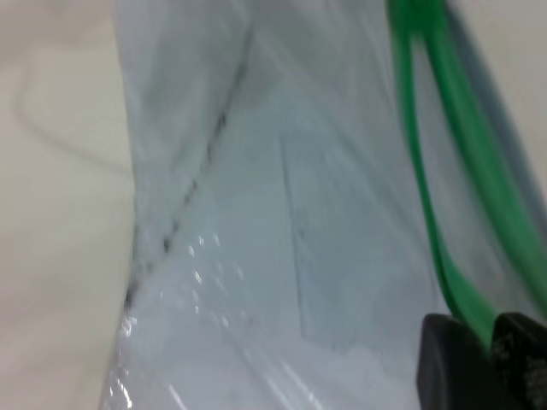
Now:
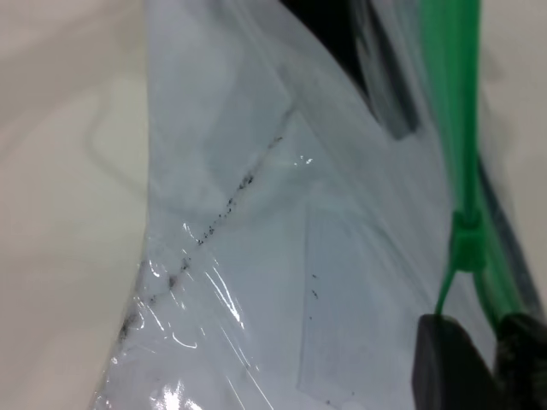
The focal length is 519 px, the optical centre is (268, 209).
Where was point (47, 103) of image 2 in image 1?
out of view
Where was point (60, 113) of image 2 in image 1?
out of view
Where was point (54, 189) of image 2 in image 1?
out of view
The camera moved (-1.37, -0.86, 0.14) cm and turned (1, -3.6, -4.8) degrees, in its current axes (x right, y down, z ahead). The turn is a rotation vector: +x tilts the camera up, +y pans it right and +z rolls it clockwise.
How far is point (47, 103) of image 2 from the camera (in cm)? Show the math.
Match in image 1: out of view, so can't triangulate
Estimated depth ≈ 35.1 cm
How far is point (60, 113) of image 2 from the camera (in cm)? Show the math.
Match in image 1: out of view, so can't triangulate
Estimated depth ≈ 34.7 cm
